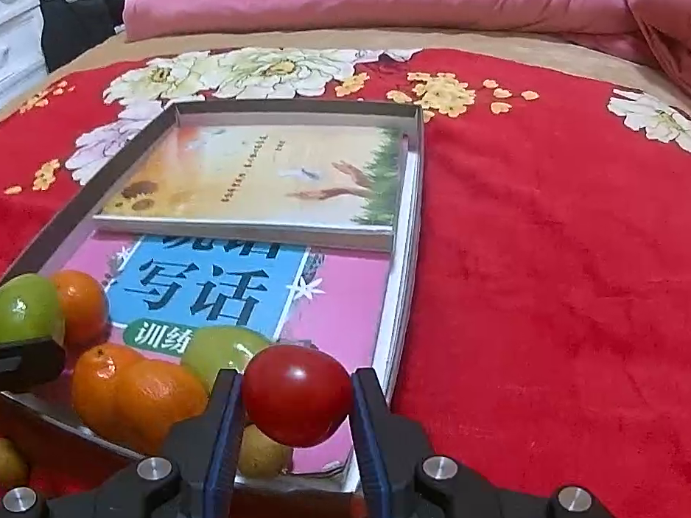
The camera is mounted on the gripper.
The width across the red tomato works out to 0.028 meters.
In camera coordinates, the red tomato has a depth of 0.105 meters.
